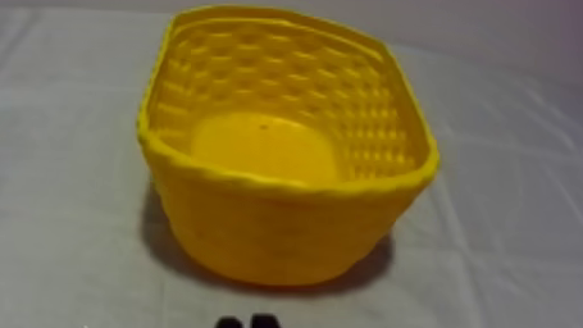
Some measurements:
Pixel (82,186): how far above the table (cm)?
around 0.0 cm
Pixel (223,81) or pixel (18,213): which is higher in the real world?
pixel (223,81)
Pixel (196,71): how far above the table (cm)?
around 5.1 cm
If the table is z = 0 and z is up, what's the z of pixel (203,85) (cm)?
around 3.8 cm
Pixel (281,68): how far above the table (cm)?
around 5.1 cm
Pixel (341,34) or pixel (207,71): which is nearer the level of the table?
pixel (207,71)
